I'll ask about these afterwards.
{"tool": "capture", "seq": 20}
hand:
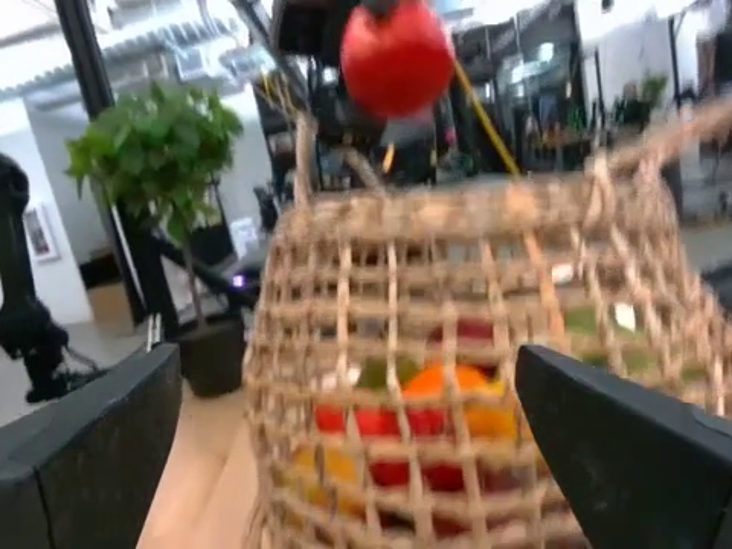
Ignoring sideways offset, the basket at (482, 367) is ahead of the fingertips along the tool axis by 10.8 cm.
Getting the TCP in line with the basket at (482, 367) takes 7.0 cm to the right and 6.6 cm down.
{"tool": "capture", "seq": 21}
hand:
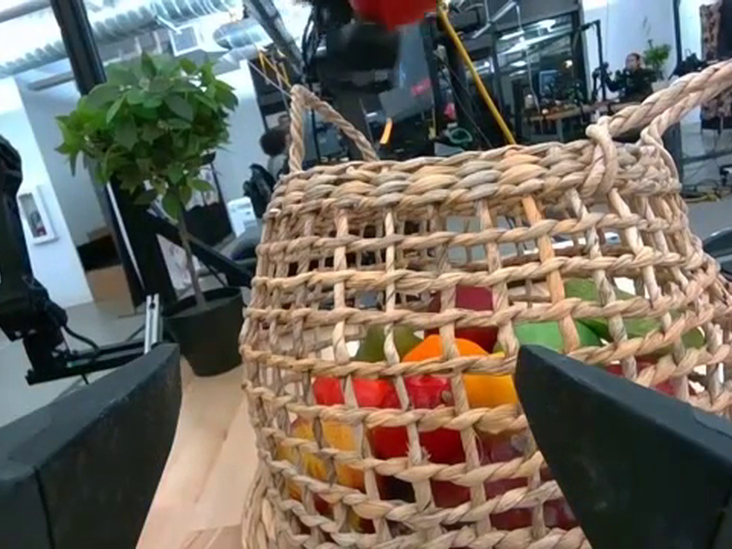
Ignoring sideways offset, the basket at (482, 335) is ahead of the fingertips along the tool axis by 11.3 cm.
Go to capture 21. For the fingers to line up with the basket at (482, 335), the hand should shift 7.0 cm to the right.
